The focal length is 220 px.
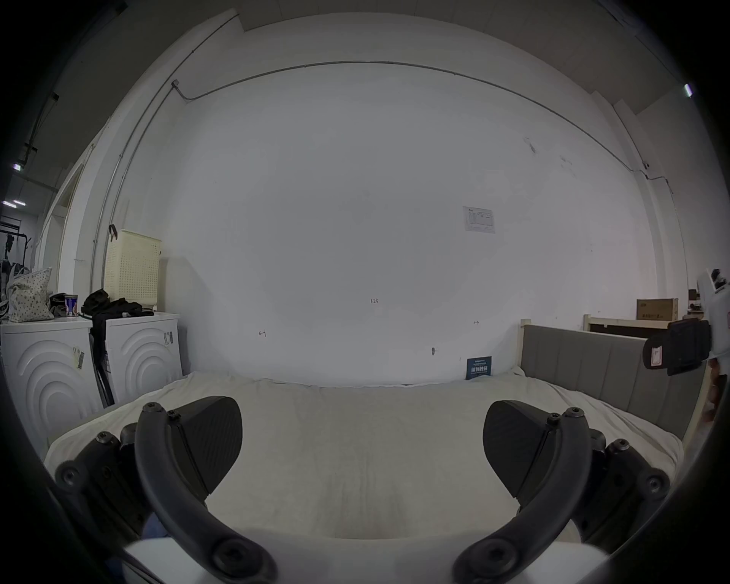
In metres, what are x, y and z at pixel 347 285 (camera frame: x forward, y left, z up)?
(1.179, 0.097, 0.041)

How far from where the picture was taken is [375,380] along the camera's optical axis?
1.153 metres

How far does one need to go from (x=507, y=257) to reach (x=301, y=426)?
56.99 inches

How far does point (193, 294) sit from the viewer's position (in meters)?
1.169

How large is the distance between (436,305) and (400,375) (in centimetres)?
44.4

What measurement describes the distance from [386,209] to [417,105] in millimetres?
1001

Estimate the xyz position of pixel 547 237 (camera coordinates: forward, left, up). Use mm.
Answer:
(1206, -1360, 414)

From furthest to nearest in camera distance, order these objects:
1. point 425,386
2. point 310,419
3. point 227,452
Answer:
1. point 425,386
2. point 310,419
3. point 227,452

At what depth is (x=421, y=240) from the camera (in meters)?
1.193

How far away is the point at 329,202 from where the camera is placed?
119.6cm

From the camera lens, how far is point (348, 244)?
3.899 feet

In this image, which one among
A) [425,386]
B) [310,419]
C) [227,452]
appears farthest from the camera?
[425,386]

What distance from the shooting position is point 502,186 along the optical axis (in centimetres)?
121.6

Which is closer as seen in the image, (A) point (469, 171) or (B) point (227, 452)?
(B) point (227, 452)

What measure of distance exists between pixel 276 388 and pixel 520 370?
138.4 cm

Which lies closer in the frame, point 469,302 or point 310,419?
point 310,419

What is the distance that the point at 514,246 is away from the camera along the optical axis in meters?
1.200

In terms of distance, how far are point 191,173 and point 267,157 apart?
733 mm

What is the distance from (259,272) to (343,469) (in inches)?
43.17

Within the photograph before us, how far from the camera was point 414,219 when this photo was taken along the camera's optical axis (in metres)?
1.197

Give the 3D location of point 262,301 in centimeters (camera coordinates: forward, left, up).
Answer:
(117.1, 59.7, -5.0)

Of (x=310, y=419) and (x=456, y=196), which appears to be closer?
(x=310, y=419)

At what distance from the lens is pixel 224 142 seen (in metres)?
1.207
